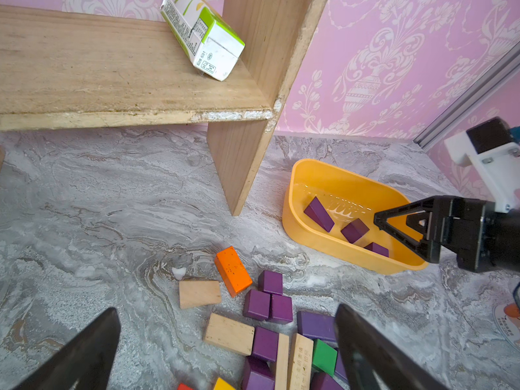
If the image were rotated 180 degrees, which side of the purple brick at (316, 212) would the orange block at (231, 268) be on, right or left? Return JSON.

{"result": "right"}

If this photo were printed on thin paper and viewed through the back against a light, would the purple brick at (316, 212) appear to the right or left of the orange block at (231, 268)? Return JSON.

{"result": "left"}

